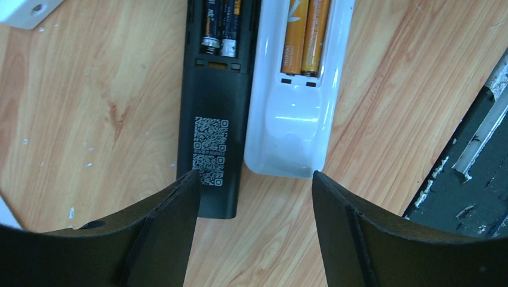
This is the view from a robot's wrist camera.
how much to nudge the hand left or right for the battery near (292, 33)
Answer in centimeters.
right by 1.8 cm

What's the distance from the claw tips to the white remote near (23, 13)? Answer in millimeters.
around 147 mm

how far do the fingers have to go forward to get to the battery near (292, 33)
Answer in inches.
around 1.9 in

